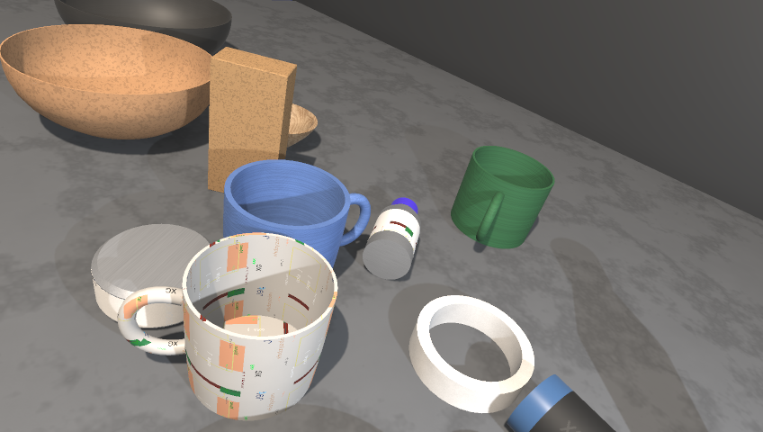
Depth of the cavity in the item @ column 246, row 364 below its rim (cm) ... 7.8
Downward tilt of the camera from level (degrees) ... 34
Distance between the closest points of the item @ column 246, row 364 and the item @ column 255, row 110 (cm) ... 15.2
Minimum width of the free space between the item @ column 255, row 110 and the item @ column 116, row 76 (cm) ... 4.4
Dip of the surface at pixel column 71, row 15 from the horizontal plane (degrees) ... 83
